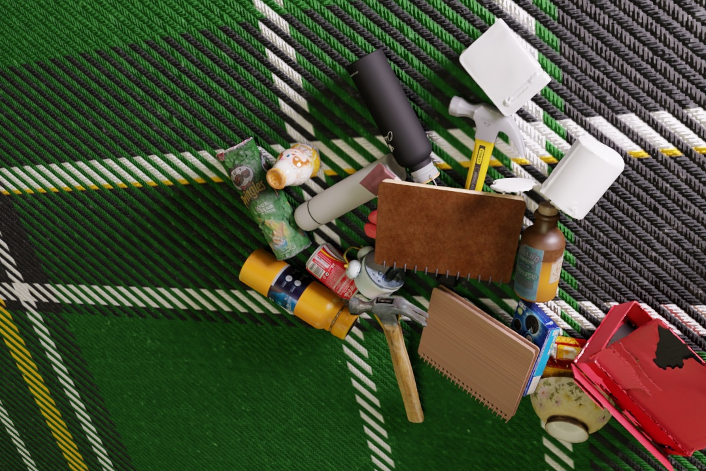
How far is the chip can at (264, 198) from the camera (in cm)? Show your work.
Edges: (234, 145), (296, 255)
True span across the line of sight: about 22.7 cm
Apparent span = sqrt((296 - 234)^2 + (255 - 145)^2) = 126 px
Focal length: about 600 px
Distance from the camera = focal length * true span / apparent span = 600 * 22.7 / 126 = 108.1 cm
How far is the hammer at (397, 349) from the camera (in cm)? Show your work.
Edges: (354, 297), (422, 422)
True span across the line of sight: about 26.4 cm
Apparent span = sqrt((422 - 354)^2 + (422 - 297)^2) = 142 px
Distance from the camera = focal length * true span / apparent span = 600 * 26.4 / 142 = 111.5 cm
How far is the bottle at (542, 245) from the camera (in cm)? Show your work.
Edges: (549, 202), (532, 302)
True span across the line of sight: about 15.7 cm
Apparent span = sqrt((549 - 532)^2 + (302 - 202)^2) = 101 px
Distance from the camera = focal length * true span / apparent span = 600 * 15.7 / 101 = 93.3 cm
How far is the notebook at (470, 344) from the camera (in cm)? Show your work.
Edges: (427, 319), (526, 385)
True span across the line of sight: about 20.8 cm
Apparent span = sqrt((526 - 427)^2 + (385 - 319)^2) = 119 px
Distance from the camera = focal length * true span / apparent span = 600 * 20.8 / 119 = 104.9 cm
